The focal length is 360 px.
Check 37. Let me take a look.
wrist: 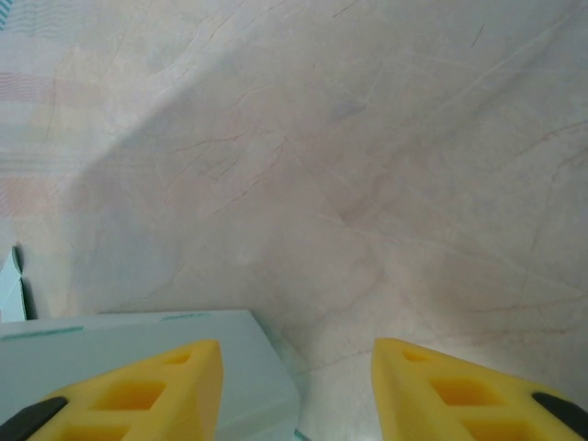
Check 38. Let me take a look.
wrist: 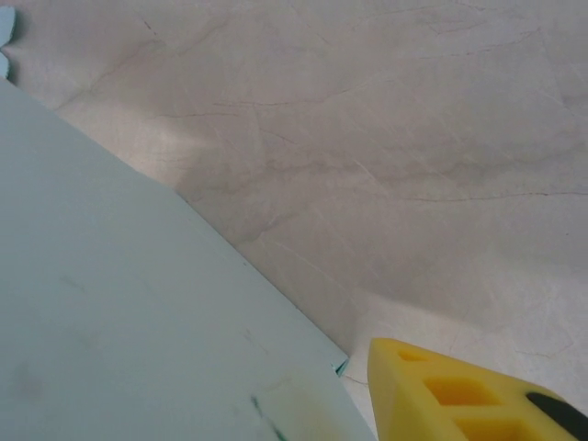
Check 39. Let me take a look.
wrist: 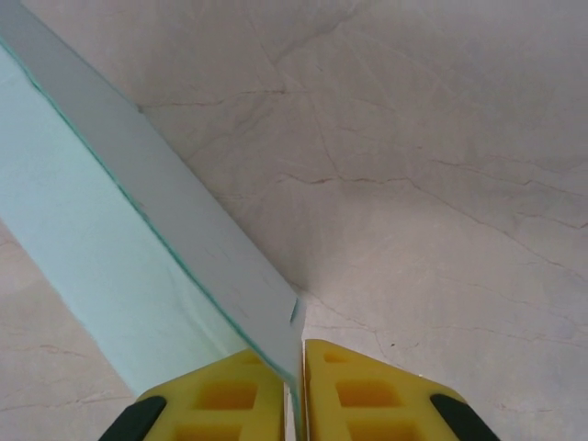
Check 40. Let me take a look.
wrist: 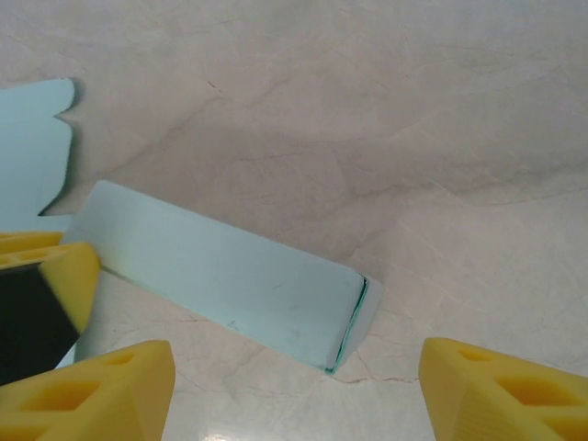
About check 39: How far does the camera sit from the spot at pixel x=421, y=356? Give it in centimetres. ~19.9 centimeters
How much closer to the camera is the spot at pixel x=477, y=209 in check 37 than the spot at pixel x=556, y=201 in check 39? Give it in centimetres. 9.0 centimeters
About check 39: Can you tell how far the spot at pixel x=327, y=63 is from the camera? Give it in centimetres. ~19.5 centimeters
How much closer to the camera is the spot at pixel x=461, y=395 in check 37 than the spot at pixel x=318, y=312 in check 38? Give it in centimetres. 12.4 centimeters
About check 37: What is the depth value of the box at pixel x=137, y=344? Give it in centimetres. ~11.9 centimeters
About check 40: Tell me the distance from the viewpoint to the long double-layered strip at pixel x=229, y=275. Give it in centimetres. ~15.9 centimeters
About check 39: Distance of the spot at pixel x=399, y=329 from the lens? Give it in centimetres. ~19.9 centimeters
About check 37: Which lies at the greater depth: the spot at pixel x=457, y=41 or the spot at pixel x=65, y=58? the spot at pixel x=65, y=58
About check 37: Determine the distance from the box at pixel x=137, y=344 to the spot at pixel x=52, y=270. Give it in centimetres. ~28.5 centimeters
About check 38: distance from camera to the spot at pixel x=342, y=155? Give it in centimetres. ~20.0 centimeters
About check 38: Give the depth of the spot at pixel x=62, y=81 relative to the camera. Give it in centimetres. ~29.5 centimeters
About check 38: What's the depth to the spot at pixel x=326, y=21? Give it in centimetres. ~21.2 centimeters
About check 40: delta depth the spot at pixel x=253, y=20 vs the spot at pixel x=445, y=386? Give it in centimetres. ~22.3 centimeters
